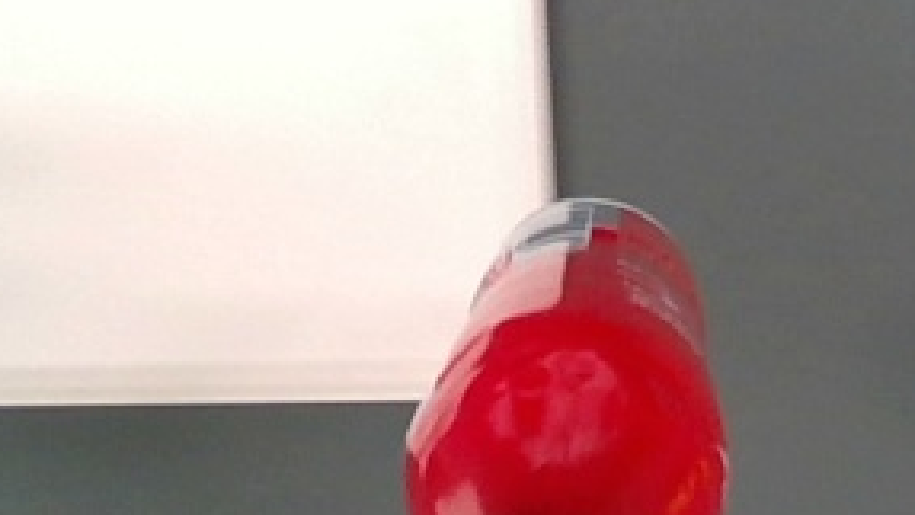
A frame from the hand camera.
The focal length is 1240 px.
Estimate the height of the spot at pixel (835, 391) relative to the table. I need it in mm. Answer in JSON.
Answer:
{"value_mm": 0}
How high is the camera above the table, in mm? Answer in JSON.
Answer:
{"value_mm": 562}
